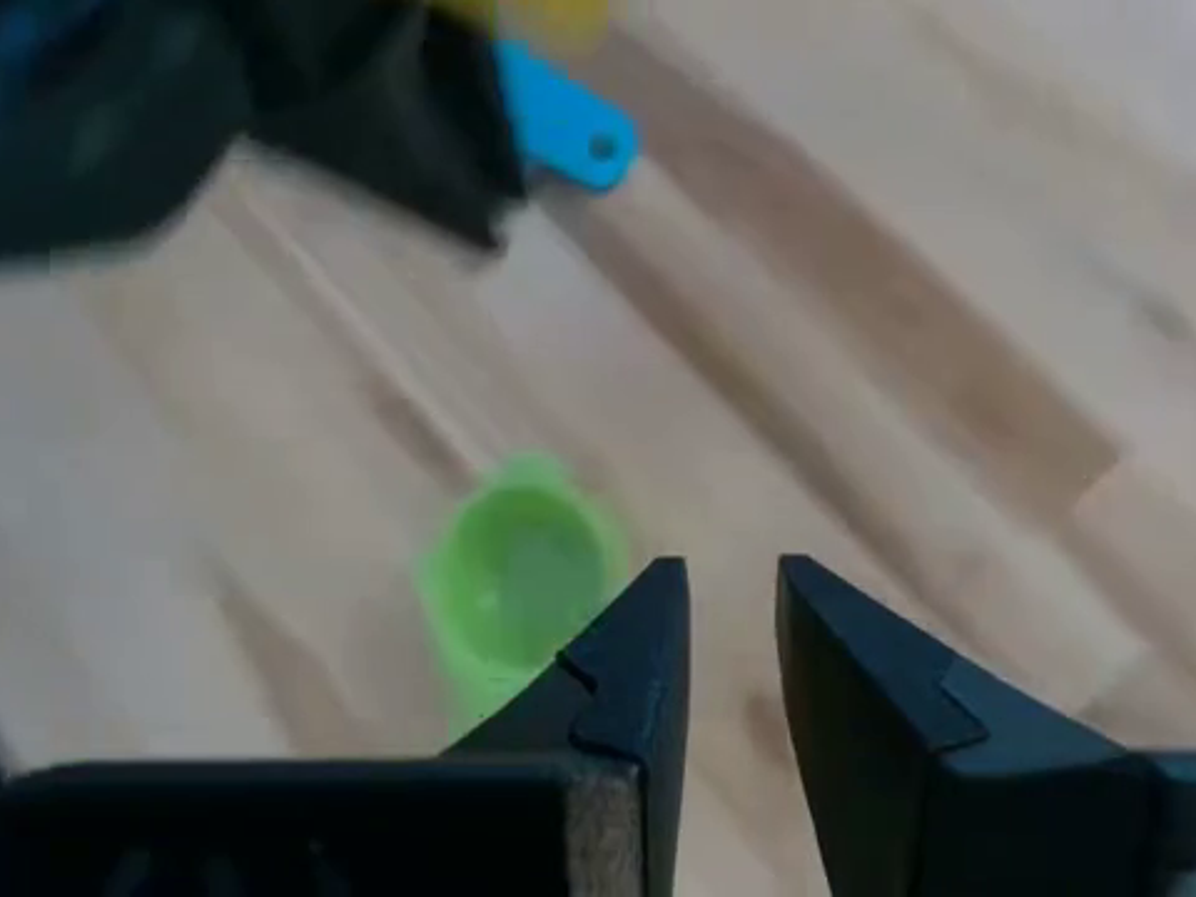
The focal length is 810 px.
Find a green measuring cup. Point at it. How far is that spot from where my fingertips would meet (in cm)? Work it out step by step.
Where the fingertips would meet: at (736, 589), depth ≈ 10.9 cm
Green measuring cup: at (524, 569), depth ≈ 30.2 cm
Ahead = object depth - fingertip depth = 30.2 - 10.9 = 19.3 cm
Right of the fingertips ≈ -6.0 cm
Down from the fingertips ≈ 2.5 cm
Distance = sqrt(ahead^2 + right^2 + down^2) = sqrt(19.3^2 + (-6.0)^2 + 2.5^2) = 20.4 cm
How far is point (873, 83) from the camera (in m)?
0.304
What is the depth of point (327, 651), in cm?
31.4
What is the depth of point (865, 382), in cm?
29.0
